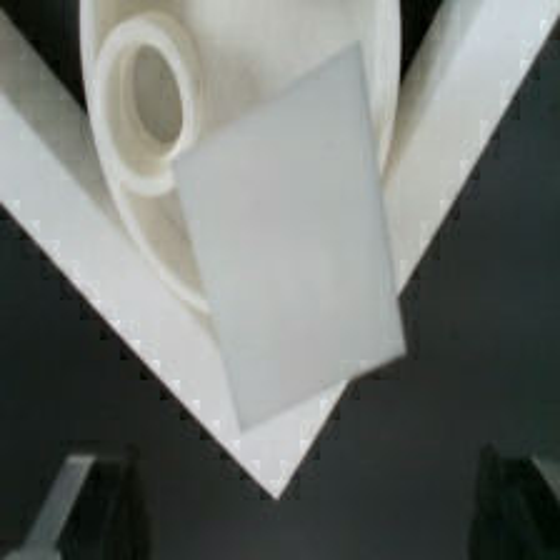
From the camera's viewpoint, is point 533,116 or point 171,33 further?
point 533,116

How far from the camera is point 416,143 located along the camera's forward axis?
0.129 meters

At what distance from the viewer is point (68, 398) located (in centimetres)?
18.7

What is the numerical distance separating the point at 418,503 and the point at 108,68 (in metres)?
0.178

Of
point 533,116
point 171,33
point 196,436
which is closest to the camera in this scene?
point 171,33

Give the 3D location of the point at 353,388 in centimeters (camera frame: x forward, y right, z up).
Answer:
(18.6, 3.3, -3.0)

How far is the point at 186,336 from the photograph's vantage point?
0.481 ft

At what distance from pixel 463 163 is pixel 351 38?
0.153ft

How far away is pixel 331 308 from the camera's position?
0.075 metres

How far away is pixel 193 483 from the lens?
0.651ft

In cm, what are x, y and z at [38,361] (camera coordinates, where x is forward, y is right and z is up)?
(18.2, -11.3, -2.2)

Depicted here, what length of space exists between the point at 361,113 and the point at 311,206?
12mm

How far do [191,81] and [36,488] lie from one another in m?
0.150

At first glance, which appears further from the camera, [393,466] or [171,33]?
[393,466]

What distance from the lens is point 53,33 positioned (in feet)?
0.492

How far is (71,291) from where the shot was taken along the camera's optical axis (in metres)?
0.174

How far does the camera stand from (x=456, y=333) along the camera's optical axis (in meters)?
0.179

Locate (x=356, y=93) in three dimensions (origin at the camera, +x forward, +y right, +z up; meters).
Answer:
(0.066, 0.012, 0.017)

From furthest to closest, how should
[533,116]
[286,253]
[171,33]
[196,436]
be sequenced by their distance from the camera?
1. [196,436]
2. [533,116]
3. [171,33]
4. [286,253]

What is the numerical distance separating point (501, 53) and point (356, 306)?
3.26 inches

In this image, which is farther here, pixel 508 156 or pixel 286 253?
pixel 508 156

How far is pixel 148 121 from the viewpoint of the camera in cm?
14.9

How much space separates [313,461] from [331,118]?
145 mm
